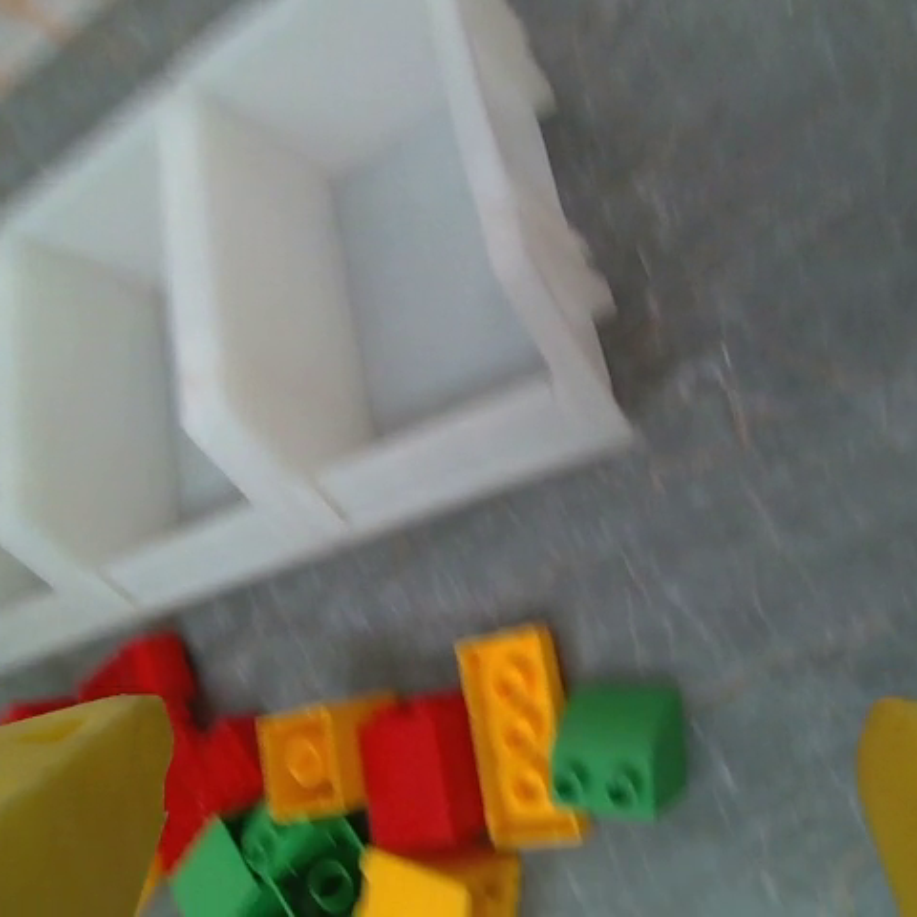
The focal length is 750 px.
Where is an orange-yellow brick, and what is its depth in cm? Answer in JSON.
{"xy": [509, 669], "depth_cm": 24.2}
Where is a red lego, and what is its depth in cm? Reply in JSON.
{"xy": [419, 759], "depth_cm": 23.4}
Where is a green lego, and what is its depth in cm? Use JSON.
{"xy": [618, 749], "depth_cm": 21.0}
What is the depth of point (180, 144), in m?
0.27
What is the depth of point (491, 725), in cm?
24.4
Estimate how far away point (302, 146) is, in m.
0.31
